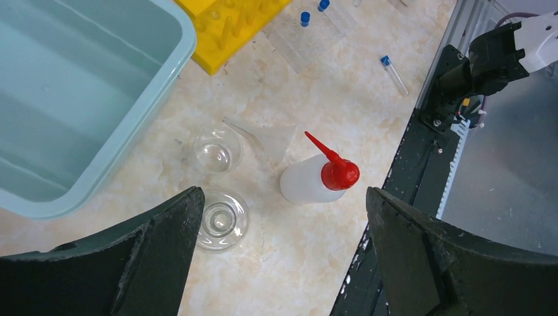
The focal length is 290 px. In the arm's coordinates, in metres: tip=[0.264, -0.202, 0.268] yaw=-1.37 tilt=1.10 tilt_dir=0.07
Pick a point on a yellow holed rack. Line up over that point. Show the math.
Yellow holed rack: at (229, 20)
Spot straight below the gripper: (234, 210)
Gap right in the picture ≈ -0.025 m
Gap up in the picture ≈ 0.228 m
Picture right, in the arm's axes = (cos(yaw), sin(yaw)) = (cos(-1.37), sin(-1.37)) = (0.199, -0.980)
Picture up, in the arm's axes = (-sin(yaw), cos(yaw)) = (0.980, 0.199)
Move = gap right × picture right + gap up × picture up = -0.025 × (0.199, -0.980) + 0.228 × (0.980, 0.199) = (0.218, 0.070) m
Target = tip + move = (0.264, -0.202) + (0.218, 0.070) = (0.482, -0.132) m
Distance to move = √(0.218² + 0.070²) = 0.229 m
Already lined up (within 0.02 m)? 0.229 ≥ 0.02, so no
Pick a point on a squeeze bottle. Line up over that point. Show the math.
Squeeze bottle: at (316, 180)
Spot straight below the gripper: (234, 210)
Gap right in the picture ≈ 0.081 m
Gap up in the picture ≈ 0.031 m
Picture right, in the arm's axes = (cos(yaw), sin(yaw)) = (cos(-1.37), sin(-1.37)) = (0.199, -0.980)
Picture up, in the arm's axes = (-sin(yaw), cos(yaw)) = (0.980, 0.199)
Move = gap right × picture right + gap up × picture up = 0.081 × (0.199, -0.980) + 0.031 × (0.980, 0.199) = (0.046, -0.073) m
Target = tip + move = (0.264, -0.202) + (0.046, -0.073) = (0.310, -0.275) m
Distance to move = √(0.046² + (-0.073)²) = 0.086 m
Already lined up (within 0.02 m)? 0.086 ≥ 0.02, so no
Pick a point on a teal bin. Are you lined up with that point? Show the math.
Teal bin: at (95, 54)
Spot straight below the gripper: (234, 210)
Gap right in the picture ≈ -0.189 m
Gap up in the picture ≈ 0.195 m
Picture right, in the arm's axes = (cos(yaw), sin(yaw)) = (cos(-1.37), sin(-1.37)) = (0.199, -0.980)
Picture up, in the arm's axes = (-sin(yaw), cos(yaw)) = (0.980, 0.199)
Move = gap right × picture right + gap up × picture up = -0.189 × (0.199, -0.980) + 0.195 × (0.980, 0.199) = (0.153, 0.224) m
Target = tip + move = (0.264, -0.202) + (0.153, 0.224) = (0.417, 0.022) m
Distance to move = √(0.153² + 0.224²) = 0.271 m
Lined up (within 0.02 m)? 0.271 ≥ 0.02, so no
